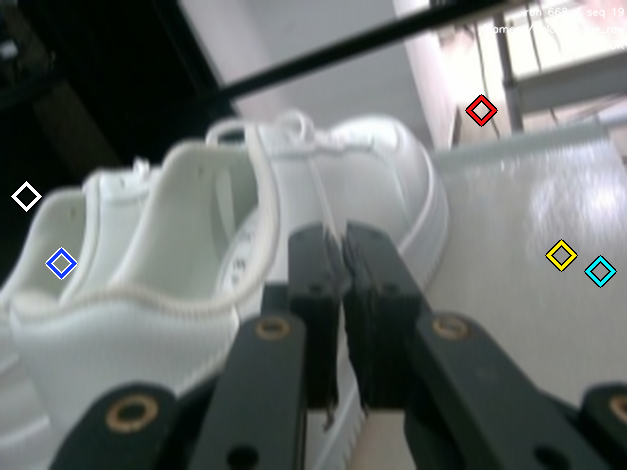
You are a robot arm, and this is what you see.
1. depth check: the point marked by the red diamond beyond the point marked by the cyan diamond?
yes
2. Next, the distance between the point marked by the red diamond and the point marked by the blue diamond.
roughly 234.4 centimeters
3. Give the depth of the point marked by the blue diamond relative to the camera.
roughly 22.8 centimeters
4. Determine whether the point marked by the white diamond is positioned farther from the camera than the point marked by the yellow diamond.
yes
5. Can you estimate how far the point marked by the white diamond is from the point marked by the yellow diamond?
roughly 133.5 centimeters
